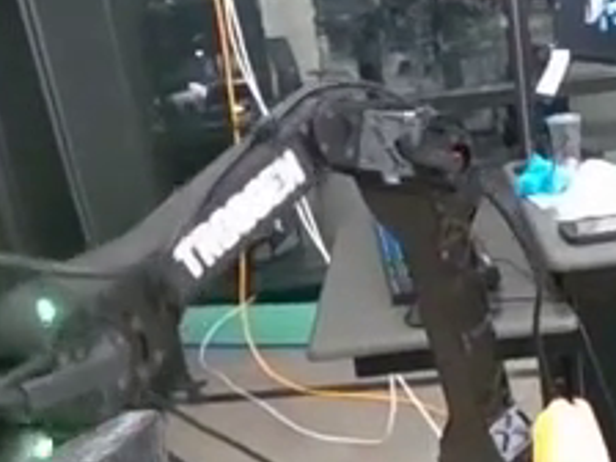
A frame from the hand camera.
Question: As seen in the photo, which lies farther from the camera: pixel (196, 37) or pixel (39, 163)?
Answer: pixel (196, 37)

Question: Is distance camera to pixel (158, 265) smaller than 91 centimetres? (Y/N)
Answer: Y

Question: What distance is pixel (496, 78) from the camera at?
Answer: 347 centimetres

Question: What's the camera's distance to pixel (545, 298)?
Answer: 115 centimetres

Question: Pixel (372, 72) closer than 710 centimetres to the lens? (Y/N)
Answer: Y

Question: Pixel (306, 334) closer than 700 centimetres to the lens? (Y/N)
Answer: Y

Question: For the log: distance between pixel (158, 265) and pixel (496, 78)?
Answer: 318 centimetres

